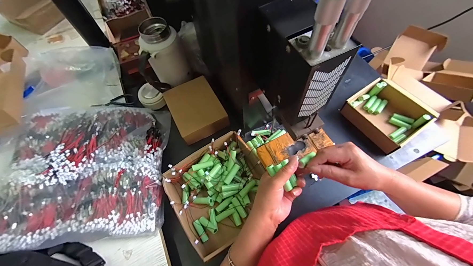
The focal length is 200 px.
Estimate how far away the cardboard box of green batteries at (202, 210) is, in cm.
45.9
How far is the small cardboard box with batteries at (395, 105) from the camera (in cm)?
52.9
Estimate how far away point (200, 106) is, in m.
0.53
